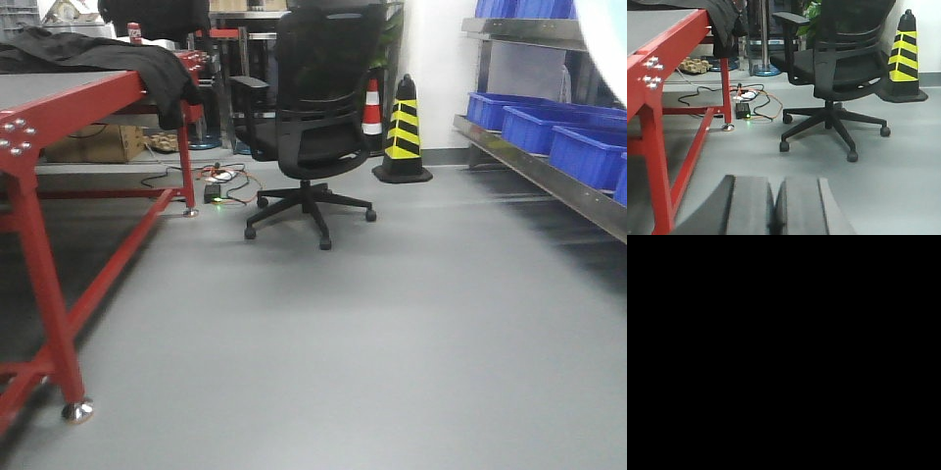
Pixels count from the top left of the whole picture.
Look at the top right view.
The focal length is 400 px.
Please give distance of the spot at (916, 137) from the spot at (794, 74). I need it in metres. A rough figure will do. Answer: 0.8 metres
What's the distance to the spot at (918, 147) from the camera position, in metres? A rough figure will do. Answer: 2.2 metres
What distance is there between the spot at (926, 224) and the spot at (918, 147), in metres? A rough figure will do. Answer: 0.7 metres
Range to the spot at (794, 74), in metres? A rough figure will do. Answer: 2.0 metres
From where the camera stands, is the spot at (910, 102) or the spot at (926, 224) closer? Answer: the spot at (926, 224)
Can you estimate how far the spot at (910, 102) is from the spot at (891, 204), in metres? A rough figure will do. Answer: 1.3 metres
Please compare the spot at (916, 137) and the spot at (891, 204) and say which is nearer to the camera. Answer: the spot at (891, 204)
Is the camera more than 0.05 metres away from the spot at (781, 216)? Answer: yes
